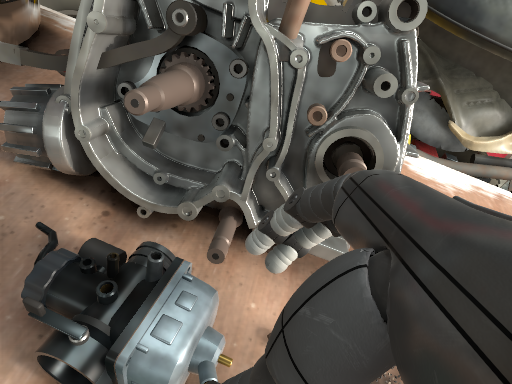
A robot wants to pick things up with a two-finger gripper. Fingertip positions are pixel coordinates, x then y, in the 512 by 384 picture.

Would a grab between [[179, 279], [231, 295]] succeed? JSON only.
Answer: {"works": false, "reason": "blocked"}

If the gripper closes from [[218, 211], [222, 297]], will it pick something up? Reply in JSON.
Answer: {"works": true}

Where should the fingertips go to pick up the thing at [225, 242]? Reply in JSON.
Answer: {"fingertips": [[194, 242], [241, 258]]}

